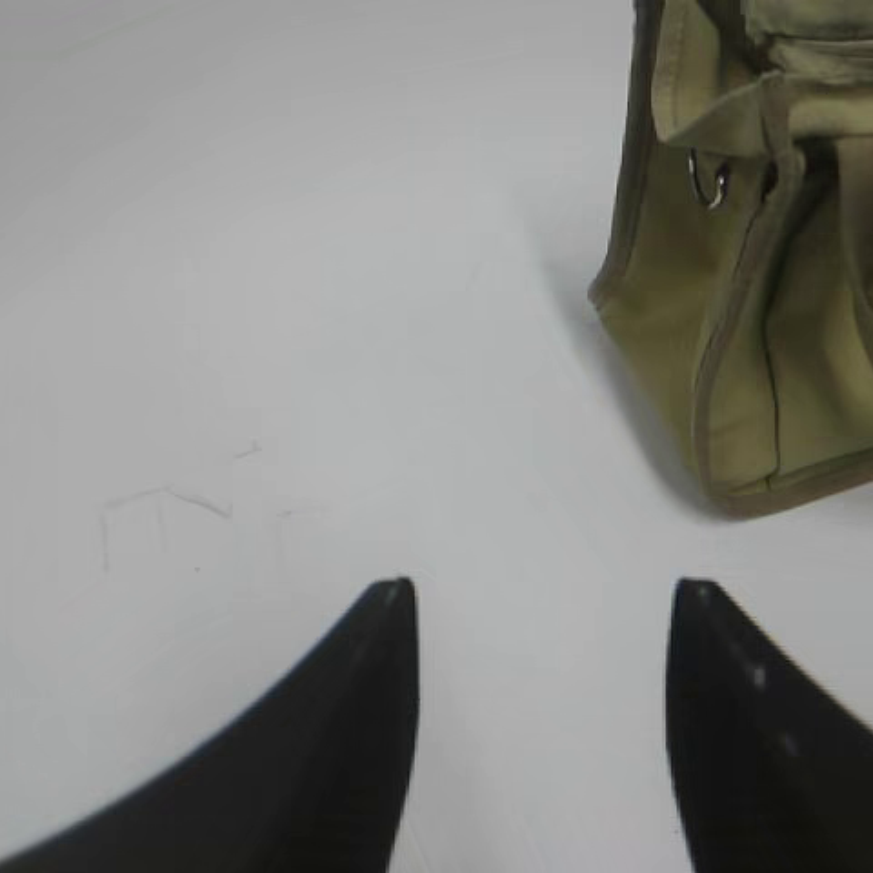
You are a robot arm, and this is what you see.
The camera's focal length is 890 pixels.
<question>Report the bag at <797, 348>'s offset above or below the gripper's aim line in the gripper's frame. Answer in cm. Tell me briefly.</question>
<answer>Move 3.7cm down.</answer>
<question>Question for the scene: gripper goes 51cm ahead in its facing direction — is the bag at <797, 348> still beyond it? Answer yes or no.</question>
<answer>no</answer>
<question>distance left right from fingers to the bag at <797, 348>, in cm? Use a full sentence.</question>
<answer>The side-to-side move that centers the gripper on the bag at <797, 348> is 11.2cm to the right.</answer>
